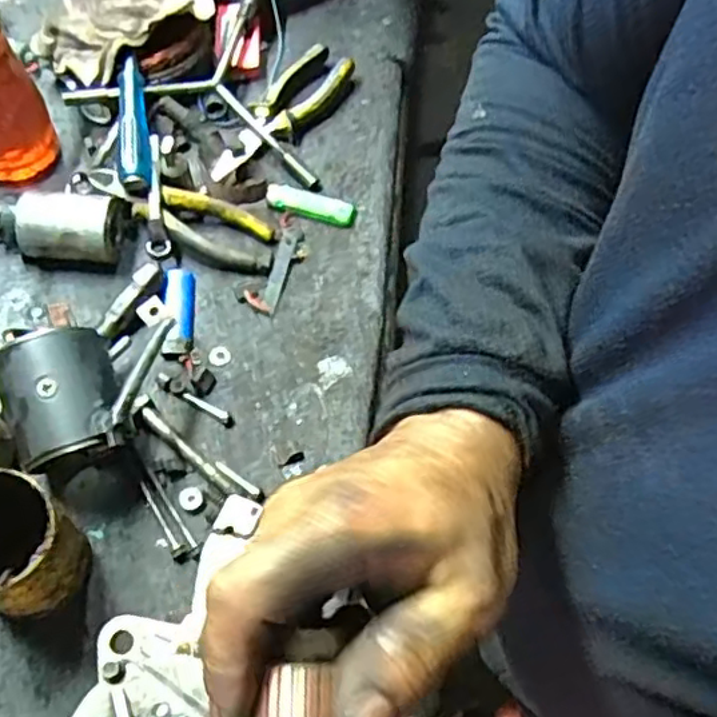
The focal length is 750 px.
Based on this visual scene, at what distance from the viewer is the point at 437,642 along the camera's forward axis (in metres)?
0.226

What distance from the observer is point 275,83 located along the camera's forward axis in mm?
731

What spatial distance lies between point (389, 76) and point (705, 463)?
601 millimetres

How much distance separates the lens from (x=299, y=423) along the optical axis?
602 millimetres

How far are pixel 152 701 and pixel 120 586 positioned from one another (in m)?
0.216

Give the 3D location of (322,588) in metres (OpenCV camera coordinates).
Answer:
(-0.011, 0.068, 0.220)

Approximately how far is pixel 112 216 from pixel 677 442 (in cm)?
50.3

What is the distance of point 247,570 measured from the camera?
216 millimetres

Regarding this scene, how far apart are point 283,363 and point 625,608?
38.8cm

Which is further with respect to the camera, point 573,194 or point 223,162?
point 223,162

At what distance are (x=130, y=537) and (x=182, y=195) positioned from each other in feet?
0.947

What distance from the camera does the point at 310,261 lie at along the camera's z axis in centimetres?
66.2

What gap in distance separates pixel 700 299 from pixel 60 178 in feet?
2.001

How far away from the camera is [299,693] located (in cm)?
21.6

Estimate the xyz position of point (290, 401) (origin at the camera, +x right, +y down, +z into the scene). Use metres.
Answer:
(-0.055, 0.035, 0.609)

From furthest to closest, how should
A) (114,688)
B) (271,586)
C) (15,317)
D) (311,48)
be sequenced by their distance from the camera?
1. (311,48)
2. (15,317)
3. (114,688)
4. (271,586)

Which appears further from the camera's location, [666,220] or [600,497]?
[600,497]

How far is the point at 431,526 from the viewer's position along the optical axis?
0.784 feet

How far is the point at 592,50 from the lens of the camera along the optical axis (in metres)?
0.337

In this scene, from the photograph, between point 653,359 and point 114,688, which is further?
point 114,688

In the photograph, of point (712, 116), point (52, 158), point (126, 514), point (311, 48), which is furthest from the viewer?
point (311, 48)

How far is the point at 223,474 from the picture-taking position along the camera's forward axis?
575mm

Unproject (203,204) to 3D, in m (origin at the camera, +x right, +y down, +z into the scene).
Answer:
(-0.133, -0.131, 0.659)
